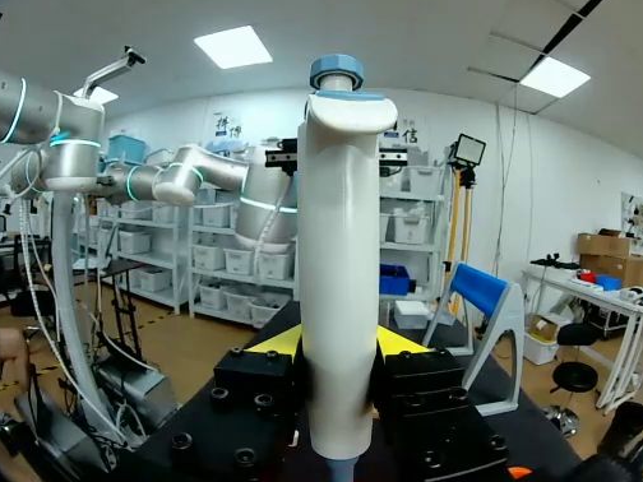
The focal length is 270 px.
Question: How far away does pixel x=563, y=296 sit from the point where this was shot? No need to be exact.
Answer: 88 in

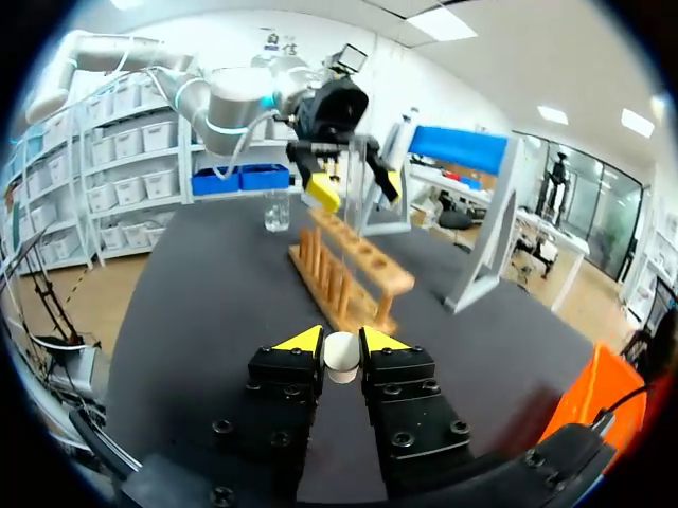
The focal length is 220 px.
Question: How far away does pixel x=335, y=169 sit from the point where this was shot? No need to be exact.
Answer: 85 in

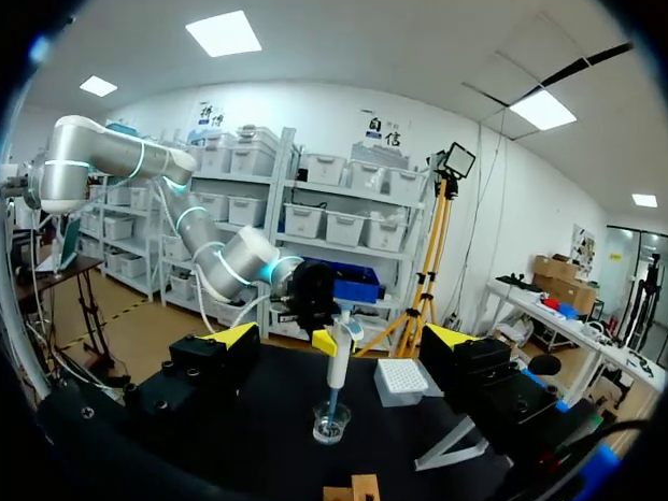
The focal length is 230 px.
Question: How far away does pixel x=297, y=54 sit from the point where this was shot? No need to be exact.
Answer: 60 in

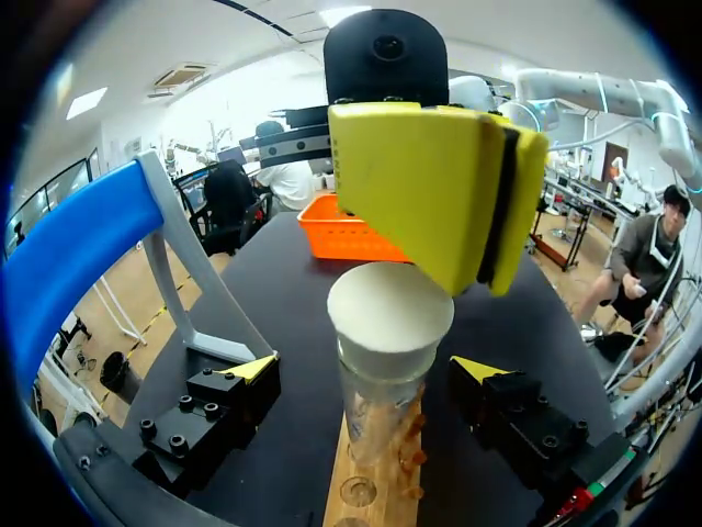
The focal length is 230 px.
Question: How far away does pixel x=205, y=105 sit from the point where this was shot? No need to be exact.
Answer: 109 in

